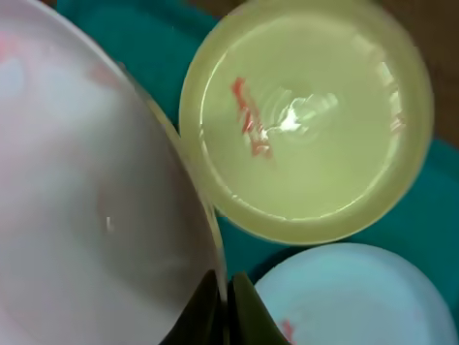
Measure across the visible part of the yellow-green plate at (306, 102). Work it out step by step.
Real span ≈ 19.5 cm
Opposite edges: (180, 122), (432, 122)
Apparent span = 432 - 180 = 252 px
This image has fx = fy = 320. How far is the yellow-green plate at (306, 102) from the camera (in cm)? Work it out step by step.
Depth = focal length × real span / apparent span = 320 × 19.5 / 252 = 24.8 cm
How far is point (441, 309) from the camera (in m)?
0.252
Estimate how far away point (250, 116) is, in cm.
24.3
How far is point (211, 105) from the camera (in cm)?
23.7
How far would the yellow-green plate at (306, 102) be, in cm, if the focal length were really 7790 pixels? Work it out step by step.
Depth = focal length × real span / apparent span = 7790 × 19.5 / 252 = 602.8 cm
